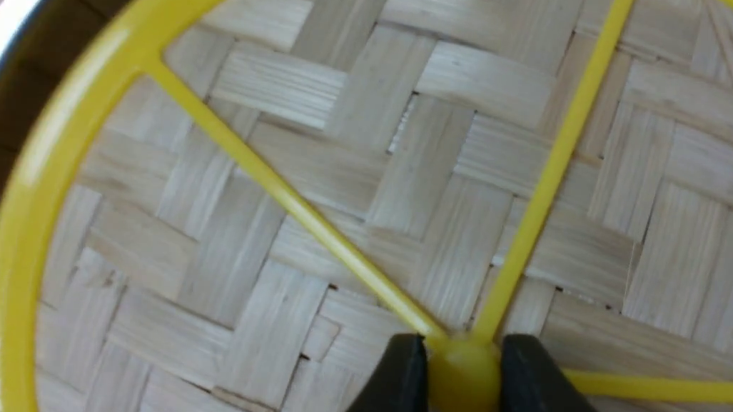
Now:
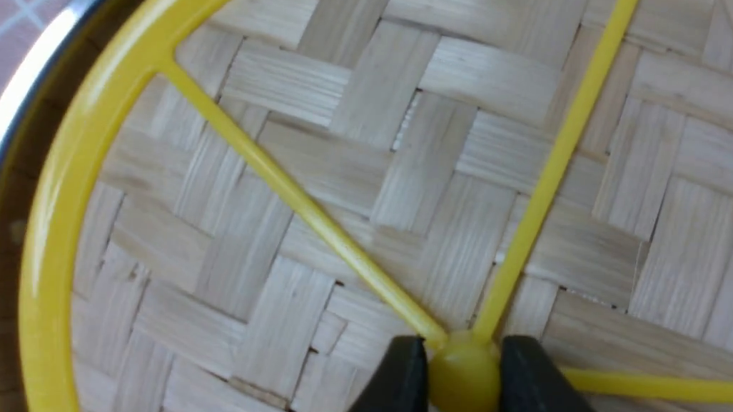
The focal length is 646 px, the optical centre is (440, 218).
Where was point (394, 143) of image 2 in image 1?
[390, 146]
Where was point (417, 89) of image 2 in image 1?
[413, 92]
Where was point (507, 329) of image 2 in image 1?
moved
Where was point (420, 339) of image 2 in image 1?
on the gripper
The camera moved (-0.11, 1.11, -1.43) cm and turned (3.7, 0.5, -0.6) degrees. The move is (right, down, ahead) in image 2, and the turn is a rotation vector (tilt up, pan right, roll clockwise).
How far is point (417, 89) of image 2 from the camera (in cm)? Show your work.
Same point in image 1: (413, 92)
Lens distortion: small
With the camera's turn undone = (413, 92) rotated by (-3.7, -0.5, 0.6) degrees = (409, 134)
Parallax in y = 134 − 89 = 45 px
Pixels from centre = 134 − 218 = -84 px
Depth = (focal length × move down − pixels from centre × move ahead) / parallax = (646 × 1.11 − (-84) × (-1.43)) / 45 = (717.06 − 120.12) / 45 = 596.94 / 45 = 13.3 cm
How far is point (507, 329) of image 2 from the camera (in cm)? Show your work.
Same point in image 1: it moved, so can't triangulate
Estimated depth ≈ 12.7 cm
